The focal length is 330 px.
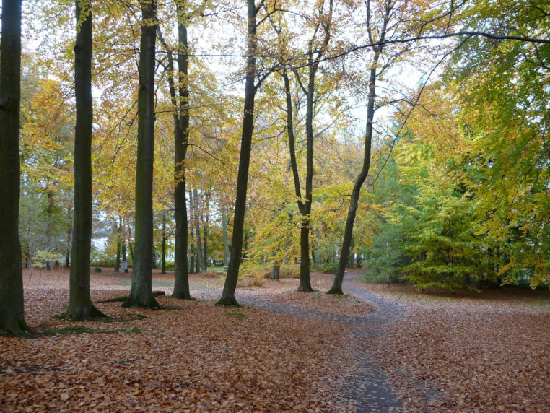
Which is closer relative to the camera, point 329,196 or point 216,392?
point 216,392

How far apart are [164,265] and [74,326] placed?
23899 millimetres

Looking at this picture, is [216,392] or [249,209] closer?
[216,392]

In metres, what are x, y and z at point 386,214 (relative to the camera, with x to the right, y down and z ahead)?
(4.91, 0.36, 14.69)

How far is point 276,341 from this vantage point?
678cm

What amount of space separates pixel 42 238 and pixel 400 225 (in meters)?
18.0

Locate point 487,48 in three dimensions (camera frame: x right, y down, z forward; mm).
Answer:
(3833, -2857, 6005)

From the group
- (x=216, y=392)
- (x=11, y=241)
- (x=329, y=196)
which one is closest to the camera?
(x=216, y=392)

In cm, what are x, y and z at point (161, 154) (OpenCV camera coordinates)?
(-399, -181, 1167)

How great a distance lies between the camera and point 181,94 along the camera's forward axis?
10.5 meters

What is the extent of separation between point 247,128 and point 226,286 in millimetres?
4946

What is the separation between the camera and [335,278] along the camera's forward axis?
46.0ft

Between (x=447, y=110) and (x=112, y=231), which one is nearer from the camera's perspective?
(x=447, y=110)

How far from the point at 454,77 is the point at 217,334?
7.86 metres

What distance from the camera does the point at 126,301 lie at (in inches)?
329

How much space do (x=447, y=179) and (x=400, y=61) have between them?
4.03 metres

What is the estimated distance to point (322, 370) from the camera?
5651mm

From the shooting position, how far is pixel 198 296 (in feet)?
43.5

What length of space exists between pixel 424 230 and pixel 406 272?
223 inches

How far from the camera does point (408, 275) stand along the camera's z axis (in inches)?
720

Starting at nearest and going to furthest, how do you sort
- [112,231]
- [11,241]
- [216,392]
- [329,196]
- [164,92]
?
[216,392] < [11,241] < [164,92] < [329,196] < [112,231]

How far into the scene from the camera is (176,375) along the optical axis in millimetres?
4197

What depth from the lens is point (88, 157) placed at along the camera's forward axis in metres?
6.40
